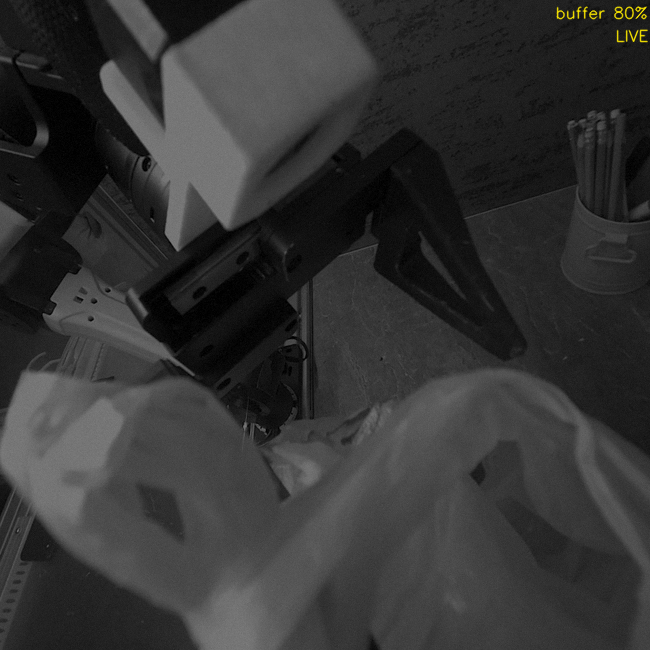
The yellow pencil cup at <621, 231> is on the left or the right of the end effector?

right

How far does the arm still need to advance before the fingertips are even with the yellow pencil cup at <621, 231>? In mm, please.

306 millimeters

